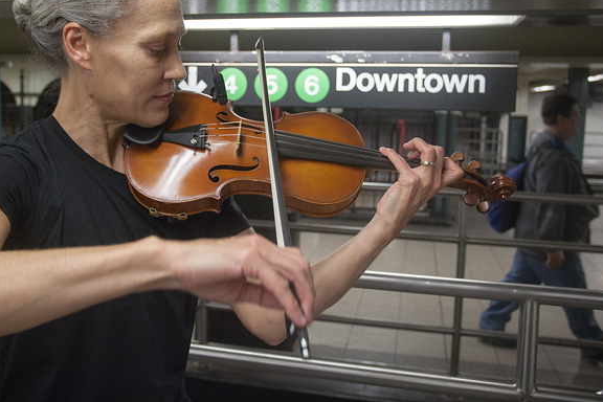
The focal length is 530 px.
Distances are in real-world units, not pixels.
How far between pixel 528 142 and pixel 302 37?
11.6m

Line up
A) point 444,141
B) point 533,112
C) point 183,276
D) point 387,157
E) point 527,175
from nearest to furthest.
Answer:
point 183,276 → point 387,157 → point 527,175 → point 444,141 → point 533,112

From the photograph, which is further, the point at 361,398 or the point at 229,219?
the point at 361,398

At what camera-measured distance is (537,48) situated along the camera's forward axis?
3669mm

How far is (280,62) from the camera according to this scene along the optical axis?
2.69 meters

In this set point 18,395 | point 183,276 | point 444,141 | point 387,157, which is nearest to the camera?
point 183,276

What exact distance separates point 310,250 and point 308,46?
132 inches

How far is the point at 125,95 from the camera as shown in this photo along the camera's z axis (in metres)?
0.87

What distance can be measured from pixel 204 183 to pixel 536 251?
3335 millimetres

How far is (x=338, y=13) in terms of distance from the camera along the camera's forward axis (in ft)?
7.62

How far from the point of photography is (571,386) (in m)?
3.24

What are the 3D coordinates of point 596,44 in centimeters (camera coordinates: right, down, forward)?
(192, -103, 361)

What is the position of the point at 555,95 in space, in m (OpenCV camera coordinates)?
(1.67, -0.71, 3.66)

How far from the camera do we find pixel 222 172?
3.69 ft

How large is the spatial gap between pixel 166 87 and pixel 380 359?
3236 mm

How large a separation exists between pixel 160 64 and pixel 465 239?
2.53 m

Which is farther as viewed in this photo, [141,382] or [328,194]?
[328,194]

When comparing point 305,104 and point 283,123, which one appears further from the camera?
point 305,104

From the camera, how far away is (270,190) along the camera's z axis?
1182 millimetres

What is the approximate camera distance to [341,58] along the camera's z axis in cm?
265

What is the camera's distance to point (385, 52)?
2.59 metres

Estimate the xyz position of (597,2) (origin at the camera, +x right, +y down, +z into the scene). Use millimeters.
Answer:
(1079, -733, 2012)

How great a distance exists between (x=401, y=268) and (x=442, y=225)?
358cm
